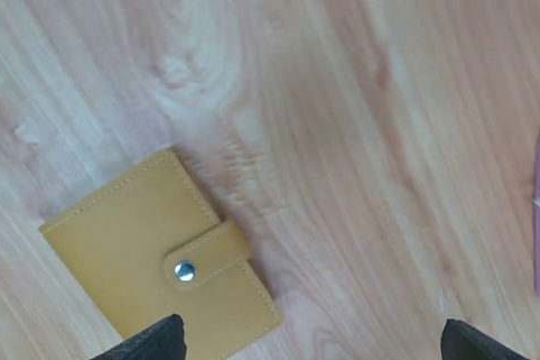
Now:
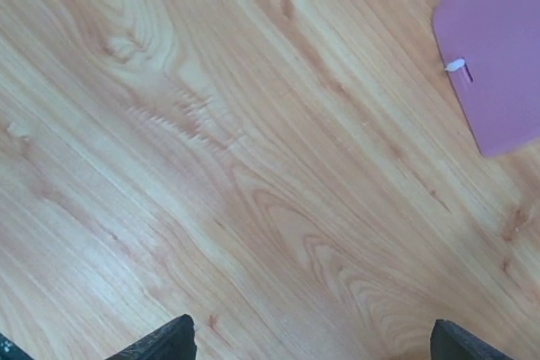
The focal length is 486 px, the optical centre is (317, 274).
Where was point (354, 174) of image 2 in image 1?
[392, 279]
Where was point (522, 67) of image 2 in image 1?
out of view
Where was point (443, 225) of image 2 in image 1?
hidden
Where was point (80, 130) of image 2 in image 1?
[99, 153]
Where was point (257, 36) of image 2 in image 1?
[336, 99]
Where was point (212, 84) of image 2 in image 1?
[267, 141]
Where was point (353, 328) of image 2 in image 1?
out of view
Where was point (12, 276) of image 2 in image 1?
out of view
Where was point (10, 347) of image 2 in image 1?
out of view
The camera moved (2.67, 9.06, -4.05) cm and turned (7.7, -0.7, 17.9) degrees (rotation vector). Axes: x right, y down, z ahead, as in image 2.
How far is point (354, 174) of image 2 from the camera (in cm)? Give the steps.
Match in image 1: (392, 279)
Lens distortion: small
With the camera's turn undone = (392, 279) rotated by (-7.7, 0.7, -17.9) degrees = (407, 319)
Disparity in y = 319 - 174 = 145 px
Pixels from centre = 319 - 274 = 45 px
Depth = (focal length * move down - pixels from centre * move ahead) / disparity = (486 * 9.06 - 45 * (-4.05)) / 145 = (4403.16 - (-182.25)) / 145 = 4585.41 / 145 = 31.6 cm
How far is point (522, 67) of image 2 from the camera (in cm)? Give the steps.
Match in image 1: out of view, so can't triangulate
Depth ≈ 26.7 cm
